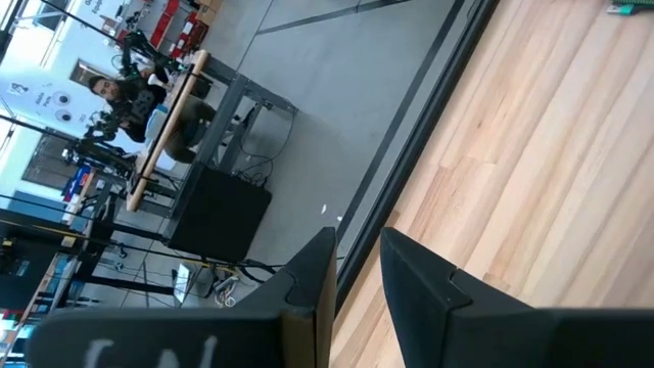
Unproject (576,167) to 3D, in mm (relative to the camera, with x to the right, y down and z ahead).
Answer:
(234, -19, 310)

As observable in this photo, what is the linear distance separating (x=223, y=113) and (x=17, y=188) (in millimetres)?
2951

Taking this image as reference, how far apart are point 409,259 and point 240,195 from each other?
8.099 feet

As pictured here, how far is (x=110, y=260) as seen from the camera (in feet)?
11.14

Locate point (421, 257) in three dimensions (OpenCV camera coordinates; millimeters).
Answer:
(22, 17, 80)

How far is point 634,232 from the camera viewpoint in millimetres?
263

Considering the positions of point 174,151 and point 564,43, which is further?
point 174,151

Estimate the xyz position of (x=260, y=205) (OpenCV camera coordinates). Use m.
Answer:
(-0.536, 0.146, 2.548)

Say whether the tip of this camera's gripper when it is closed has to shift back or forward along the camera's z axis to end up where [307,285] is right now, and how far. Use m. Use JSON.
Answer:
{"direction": "back", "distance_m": 0.042}

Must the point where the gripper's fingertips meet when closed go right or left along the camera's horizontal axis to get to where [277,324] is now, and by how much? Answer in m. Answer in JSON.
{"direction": "left", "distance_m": 0.016}

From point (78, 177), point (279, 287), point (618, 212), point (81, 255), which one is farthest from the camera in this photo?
point (78, 177)

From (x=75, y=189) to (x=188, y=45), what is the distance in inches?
104.13

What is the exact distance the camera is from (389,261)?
91 mm

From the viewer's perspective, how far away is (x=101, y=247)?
8.065 ft

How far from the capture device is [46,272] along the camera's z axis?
2.22 metres

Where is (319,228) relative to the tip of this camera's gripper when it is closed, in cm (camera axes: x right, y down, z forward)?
(-7.3, 23.1, 189.1)

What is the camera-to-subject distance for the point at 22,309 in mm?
2230

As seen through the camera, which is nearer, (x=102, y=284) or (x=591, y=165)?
(x=591, y=165)

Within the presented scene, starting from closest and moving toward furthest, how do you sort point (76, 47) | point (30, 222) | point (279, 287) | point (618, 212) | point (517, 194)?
point (279, 287) → point (618, 212) → point (517, 194) → point (30, 222) → point (76, 47)

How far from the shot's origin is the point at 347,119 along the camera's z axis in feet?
7.22

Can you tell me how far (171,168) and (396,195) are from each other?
3.17 meters

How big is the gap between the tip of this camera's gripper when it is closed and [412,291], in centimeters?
3.5

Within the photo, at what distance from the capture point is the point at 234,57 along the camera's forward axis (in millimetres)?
4624

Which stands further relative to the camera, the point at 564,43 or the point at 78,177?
the point at 78,177

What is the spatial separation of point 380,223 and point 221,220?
2.11 metres

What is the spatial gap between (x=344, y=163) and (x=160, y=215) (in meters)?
1.49

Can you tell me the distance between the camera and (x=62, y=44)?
3.49 metres
